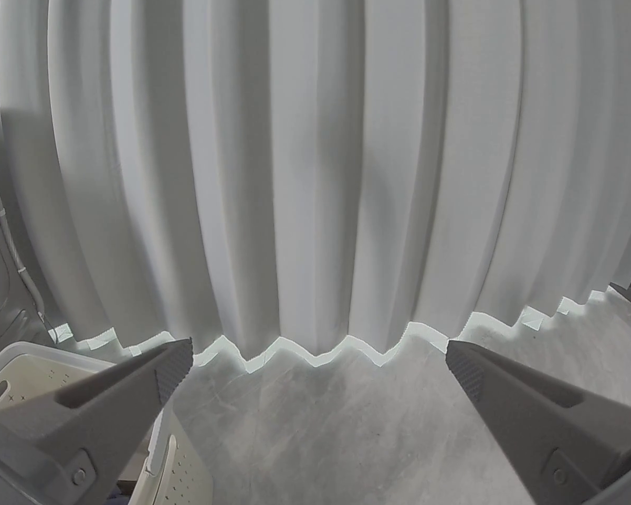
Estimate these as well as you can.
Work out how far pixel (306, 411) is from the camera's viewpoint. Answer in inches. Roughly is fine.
27 in
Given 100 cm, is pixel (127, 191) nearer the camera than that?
Yes
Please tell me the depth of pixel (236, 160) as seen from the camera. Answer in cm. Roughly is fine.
53 cm
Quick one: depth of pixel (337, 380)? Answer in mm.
759 mm
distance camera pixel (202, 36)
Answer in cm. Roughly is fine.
41 cm
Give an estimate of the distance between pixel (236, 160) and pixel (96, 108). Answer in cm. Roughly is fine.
40 cm
